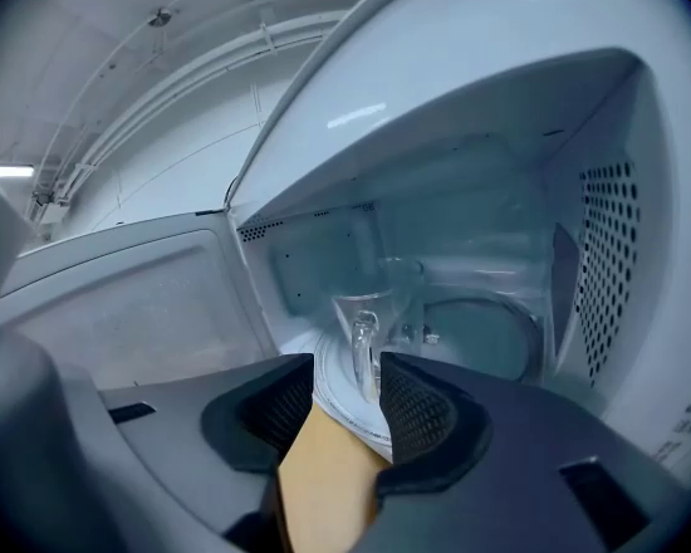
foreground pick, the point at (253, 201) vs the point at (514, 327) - the point at (253, 201)
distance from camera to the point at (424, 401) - 7.2 cm
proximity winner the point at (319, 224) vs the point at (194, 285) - the point at (194, 285)
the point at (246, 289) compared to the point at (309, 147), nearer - the point at (309, 147)
